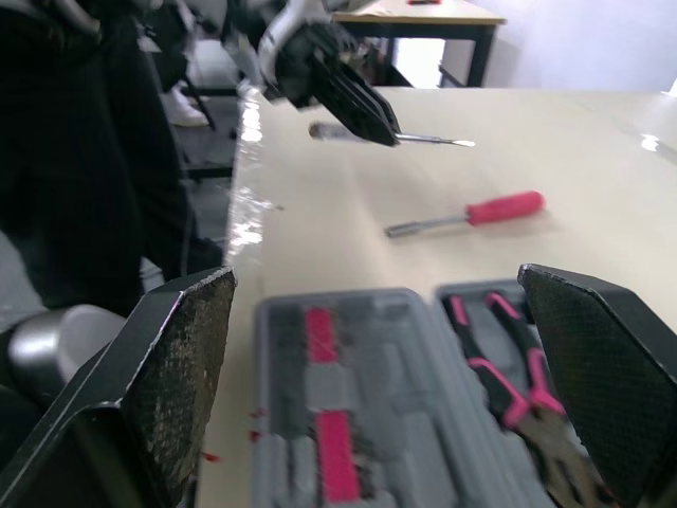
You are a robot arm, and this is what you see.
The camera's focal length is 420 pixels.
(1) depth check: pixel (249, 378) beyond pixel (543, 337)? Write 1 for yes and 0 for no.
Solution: 1
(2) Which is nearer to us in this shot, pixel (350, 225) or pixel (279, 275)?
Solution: The nearer one is pixel (279, 275).
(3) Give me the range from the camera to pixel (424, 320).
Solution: Around 28.0 cm.
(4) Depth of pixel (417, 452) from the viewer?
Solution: About 21.7 cm from the camera.
